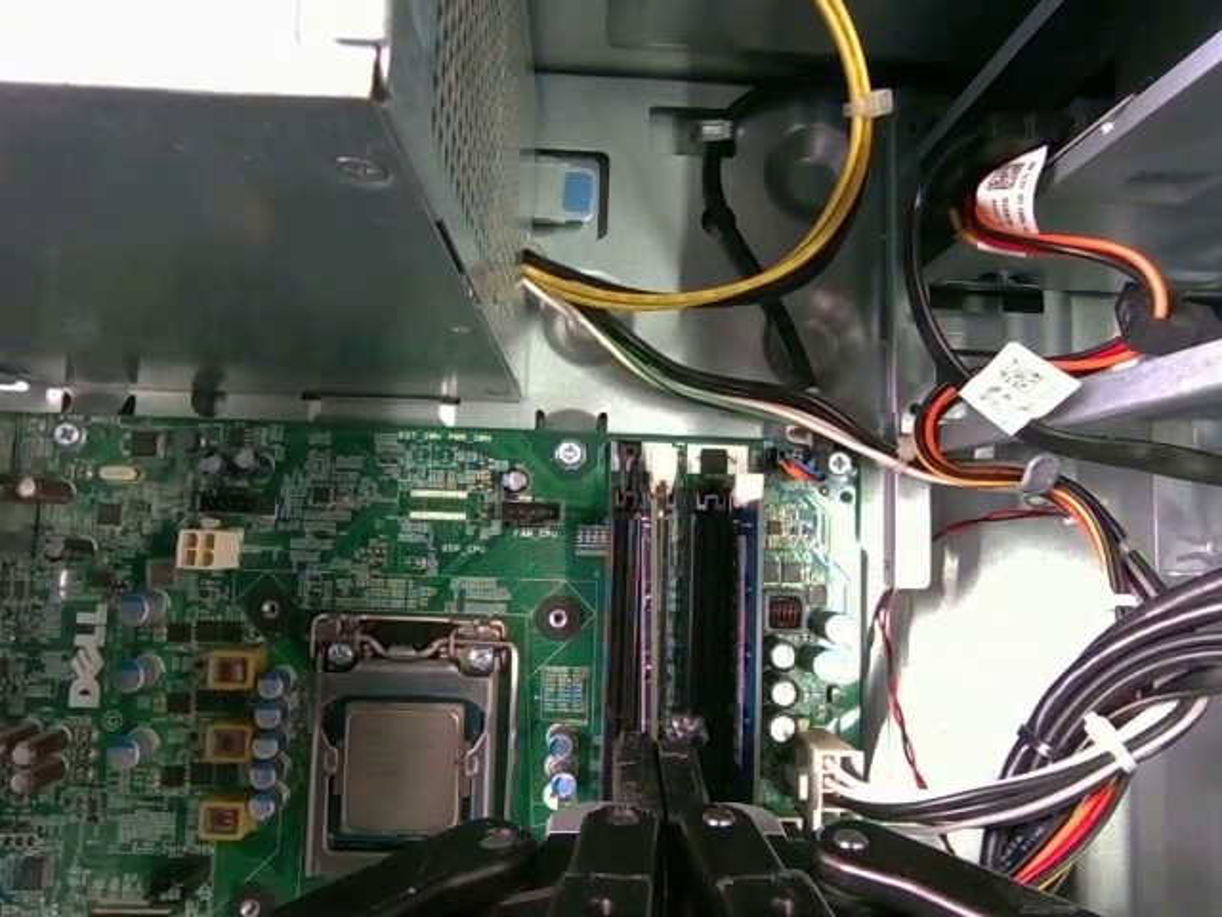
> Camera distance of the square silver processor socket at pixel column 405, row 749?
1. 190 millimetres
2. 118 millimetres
1
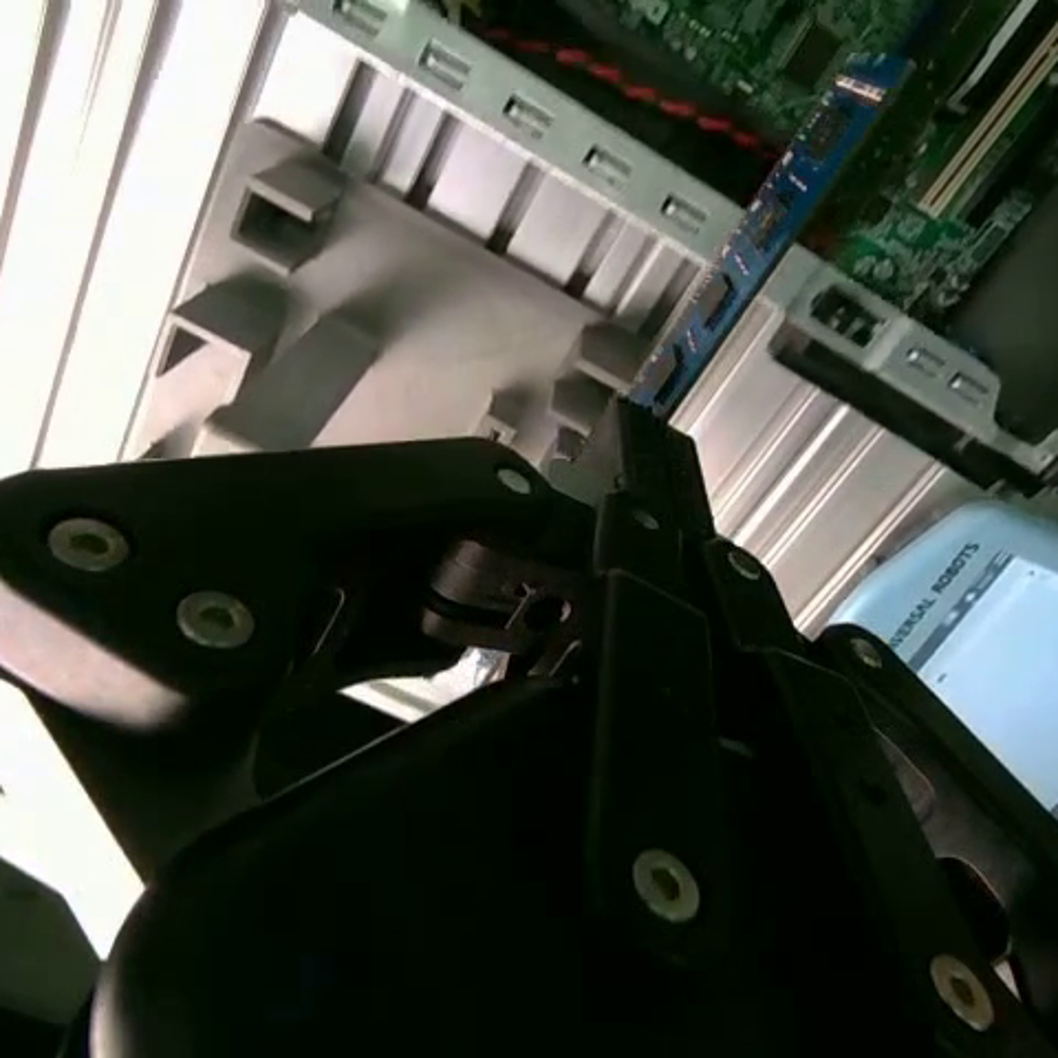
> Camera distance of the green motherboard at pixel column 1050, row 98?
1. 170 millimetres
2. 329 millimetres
2
